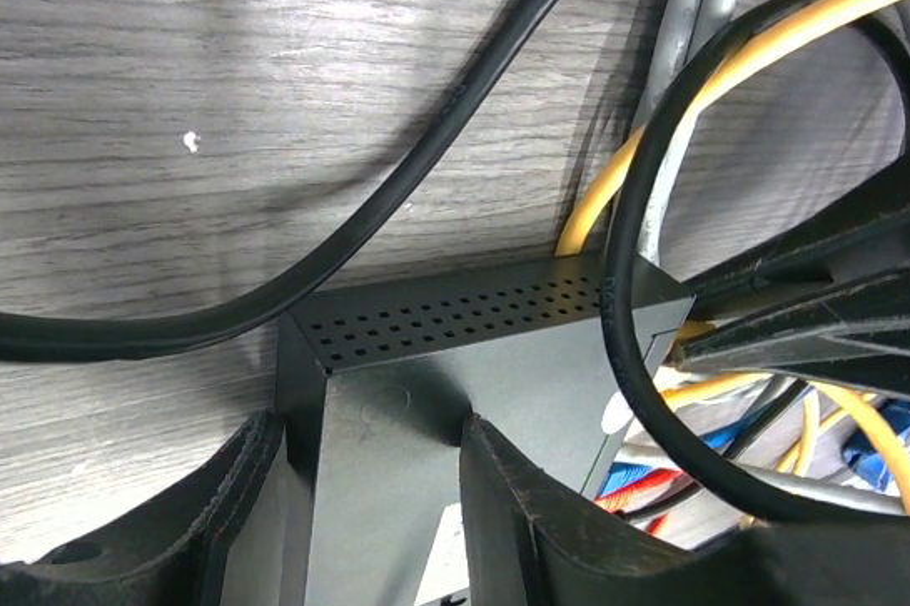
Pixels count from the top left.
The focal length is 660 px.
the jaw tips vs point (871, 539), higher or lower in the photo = higher
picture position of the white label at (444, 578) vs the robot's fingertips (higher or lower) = lower
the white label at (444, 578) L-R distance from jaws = right: 0.019 m
